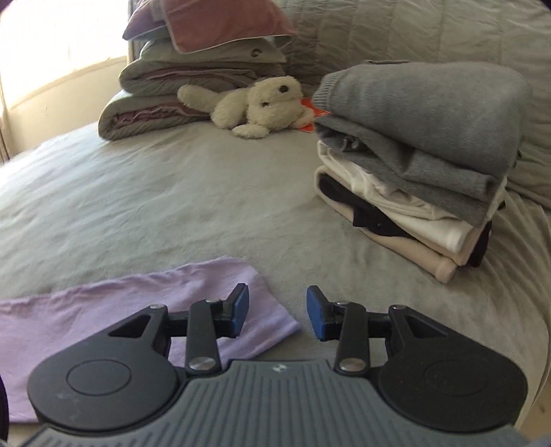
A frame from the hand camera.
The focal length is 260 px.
1. Farther one, the white plush toy at (261, 106) or the point at (106, 124)?
The point at (106, 124).
2. closer one? the point at (373, 266) / the point at (352, 197)
The point at (373, 266) sits closer.
3. How much more depth does the point at (80, 84) have than the point at (431, 54) in meters?
Depth difference is 1.203 m.
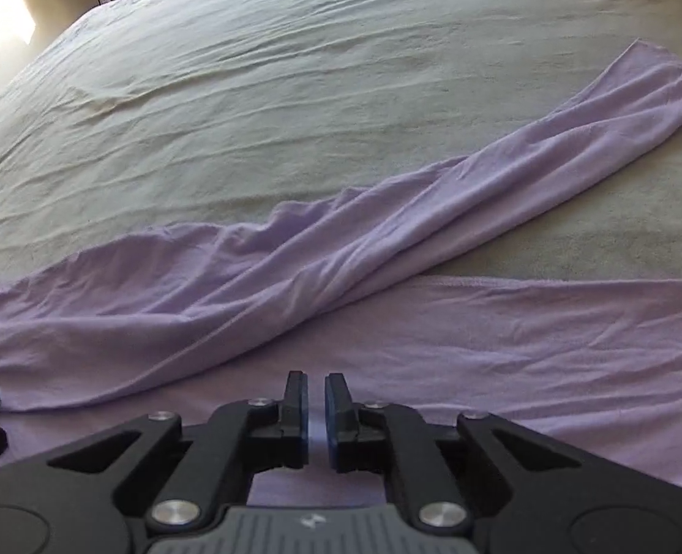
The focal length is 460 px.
4. Farther one, the point at (636, 357) or the point at (280, 71)?
The point at (280, 71).
5. closer one? the point at (406, 245) / the point at (352, 72)
The point at (406, 245) sits closer.
6. How much more depth does the point at (231, 46) have than the point at (321, 236) in meters?
Depth difference is 0.270 m.
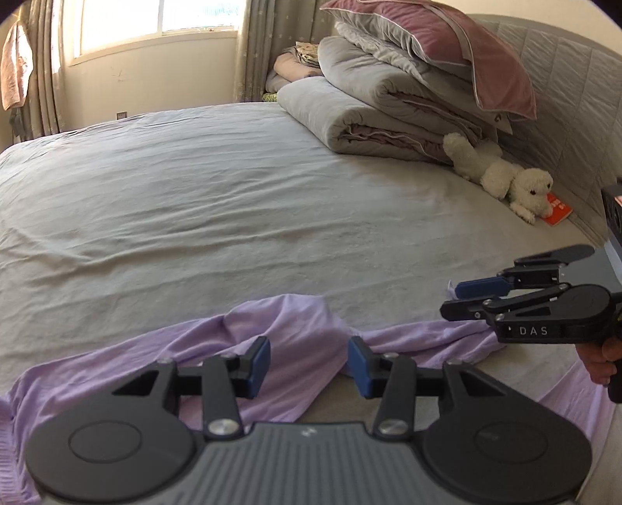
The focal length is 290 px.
7. Farther one, the lilac garment at (295, 342) or the point at (434, 90)?
The point at (434, 90).
8. closer one? the grey bed sheet at (218, 201) / the white plush dog at (505, 178)
The grey bed sheet sits closer.
